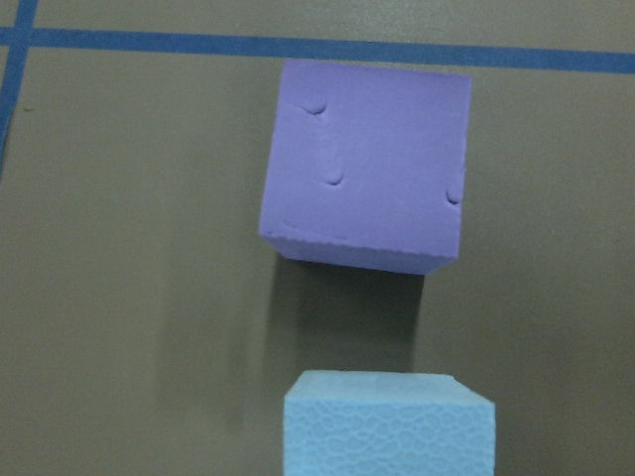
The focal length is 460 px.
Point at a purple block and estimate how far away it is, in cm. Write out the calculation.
Pixel: (365, 164)
Edges: (270, 157), (463, 177)
Apparent span = √((463 − 270)² + (177 − 157)²) = 194 px
True span ≈ 6.0 cm
Depth = focal length × true span / apparent span = 460 × 6.0 / 194 = 14.2 cm
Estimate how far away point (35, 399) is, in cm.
19.8
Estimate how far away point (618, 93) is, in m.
0.204
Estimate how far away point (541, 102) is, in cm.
20.5
